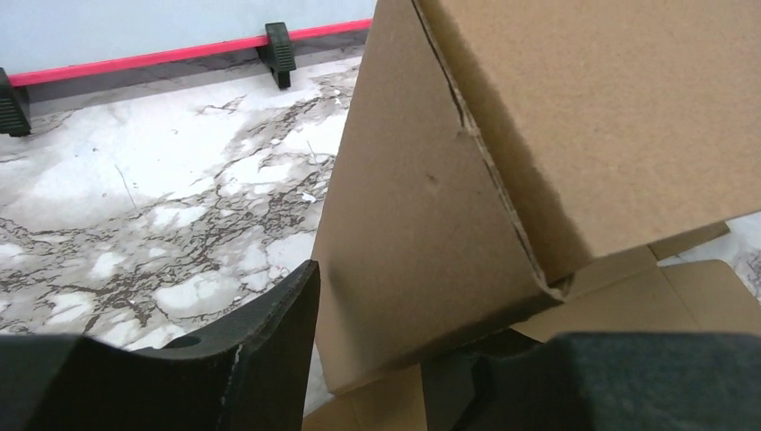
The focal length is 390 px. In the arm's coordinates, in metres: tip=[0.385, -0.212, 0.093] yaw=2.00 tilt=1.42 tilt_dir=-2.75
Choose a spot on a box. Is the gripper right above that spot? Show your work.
Box: at (550, 143)
Spot straight below the gripper: (365, 269)
Offset right in the image ≈ 0.008 m
Offset up in the image ≈ -0.023 m, ignoring height (the point only appears above the landing spot because of the viewpoint)
Image right, in the arm's axes = (cos(yaw), sin(yaw)) = (cos(2.00), sin(2.00)) = (-0.416, 0.909)
Image up, in the arm's axes = (-sin(yaw), cos(yaw)) = (-0.909, -0.416)
Move = offset right * image right + offset up * image up = 0.008 * (-0.416, 0.909) + (-0.023) * (-0.909, -0.416) = (0.018, 0.017) m
Goal = tip + move = (0.385, -0.212) + (0.018, 0.017) = (0.403, -0.195) m
Distance to move = sqrt(0.018^2 + 0.017^2) = 0.025 m
Lined up (within 0.02 m)? 0.025 >= 0.02, so no
